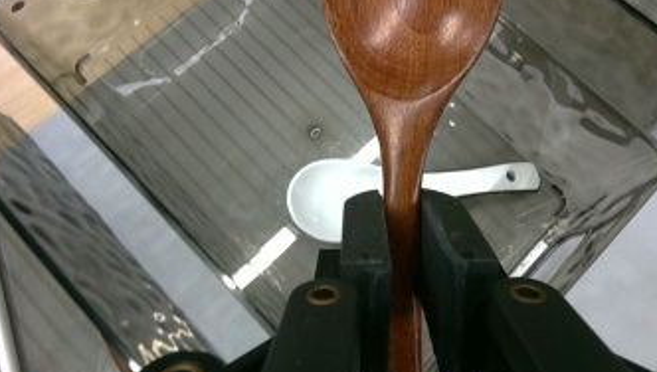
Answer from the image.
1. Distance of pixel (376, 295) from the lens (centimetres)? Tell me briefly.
Pixel (376, 295) has a depth from the camera of 7.4 centimeters.
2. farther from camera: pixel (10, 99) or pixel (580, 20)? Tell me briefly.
Of the pair pixel (10, 99) and pixel (580, 20), the one farther out is pixel (10, 99).
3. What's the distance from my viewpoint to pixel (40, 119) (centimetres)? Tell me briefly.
Looking through the camera, pixel (40, 119) is about 25.6 centimeters away.
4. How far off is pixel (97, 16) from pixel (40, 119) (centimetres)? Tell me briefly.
A string stretched from pixel (40, 119) to pixel (97, 16) would measure 6.8 centimeters.
